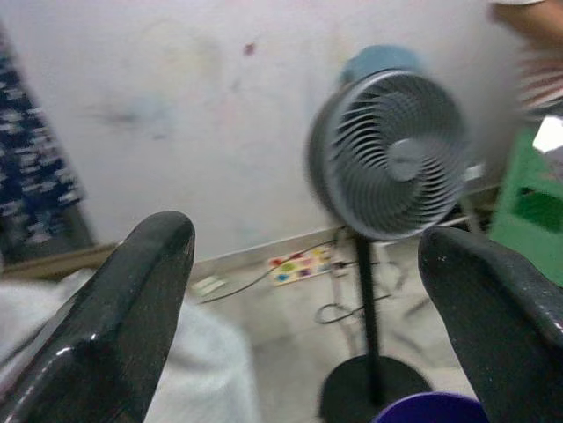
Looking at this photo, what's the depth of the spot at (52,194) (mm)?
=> 993 mm
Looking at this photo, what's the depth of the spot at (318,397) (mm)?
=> 917 mm
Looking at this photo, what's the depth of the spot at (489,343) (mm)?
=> 72 mm
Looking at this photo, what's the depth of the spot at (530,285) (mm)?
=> 66 mm
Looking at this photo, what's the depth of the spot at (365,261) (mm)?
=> 712 mm
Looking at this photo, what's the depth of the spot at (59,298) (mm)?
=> 216 mm
